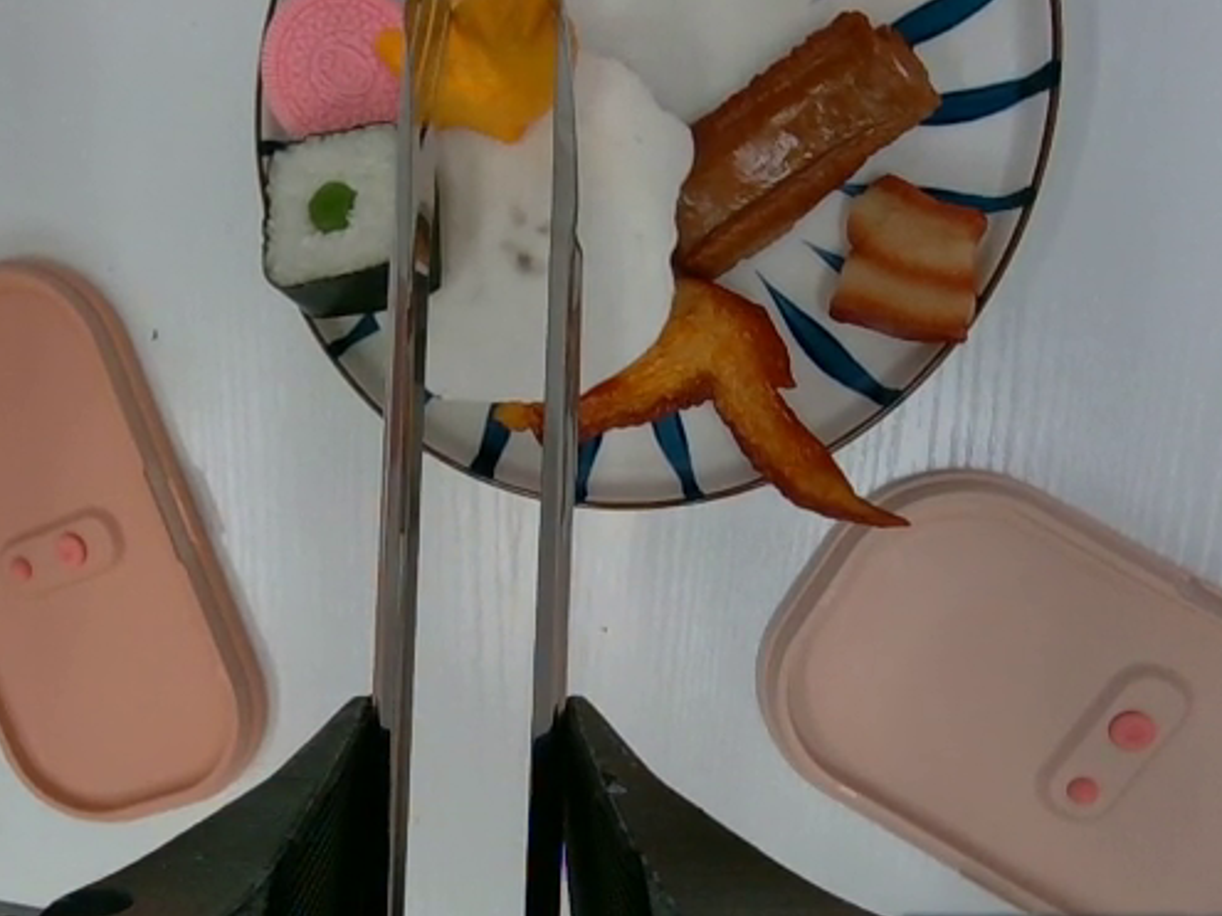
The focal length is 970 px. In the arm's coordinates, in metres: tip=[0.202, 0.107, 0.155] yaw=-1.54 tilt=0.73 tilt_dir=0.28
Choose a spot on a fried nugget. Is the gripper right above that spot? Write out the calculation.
Fried nugget: pixel (722, 354)
Going straight down, the gripper lands at: (579, 560)
Offset right in the image ~ 0.039 m
Offset up in the image ~ 0.059 m
Image right, in the arm's axes = (cos(yaw), sin(yaw)) = (cos(-1.54), sin(-1.54)) = (0.031, -1.000)
Image up, in the arm's axes = (-sin(yaw), cos(yaw)) = (1.000, 0.031)
Move = offset right * image right + offset up * image up = 0.039 * (0.031, -1.000) + 0.059 * (1.000, 0.031) = (0.060, -0.037) m
New position = tip + move = (0.202, 0.107) + (0.060, -0.037) = (0.262, 0.070) m
Length of the move = sqrt(0.060**2 + (-0.037)**2) = 0.070 m
Lined up (within 0.02 m)? 0.070 >= 0.02, so no
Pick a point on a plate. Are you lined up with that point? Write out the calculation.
Plate: pixel (986, 28)
Going straight down, the gripper lands at: (579, 560)
Offset right in the image ~ 0.098 m
Offset up in the image ~ 0.136 m
Image right, in the arm's axes = (cos(yaw), sin(yaw)) = (cos(-1.54), sin(-1.54)) = (0.031, -1.000)
Image up, in the arm's axes = (-sin(yaw), cos(yaw)) = (1.000, 0.031)
Move = offset right * image right + offset up * image up = 0.098 * (0.031, -1.000) + 0.136 * (1.000, 0.031) = (0.139, -0.094) m
New position = tip + move = (0.202, 0.107) + (0.139, -0.094) = (0.341, 0.013) m
Length of the move = sqrt(0.139**2 + (-0.094)**2) = 0.168 m
Lined up (within 0.02 m)? 0.168 >= 0.02, so no
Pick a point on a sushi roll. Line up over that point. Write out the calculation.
Sushi roll: pixel (327, 183)
Going straight down, the gripper lands at: (579, 560)
Offset right in the image ~ -0.062 m
Offset up in the image ~ 0.102 m
Image right, in the arm's axes = (cos(yaw), sin(yaw)) = (cos(-1.54), sin(-1.54)) = (0.031, -1.000)
Image up, in the arm's axes = (-sin(yaw), cos(yaw)) = (1.000, 0.031)
Move = offset right * image right + offset up * image up = -0.062 * (0.031, -1.000) + 0.102 * (1.000, 0.031) = (0.100, 0.065) m
New position = tip + move = (0.202, 0.107) + (0.100, 0.065) = (0.302, 0.172) m
Length of the move = sqrt(0.100**2 + 0.065**2) = 0.119 m
Lined up to begin with (within 0.02 m)? 0.119 >= 0.02, so no
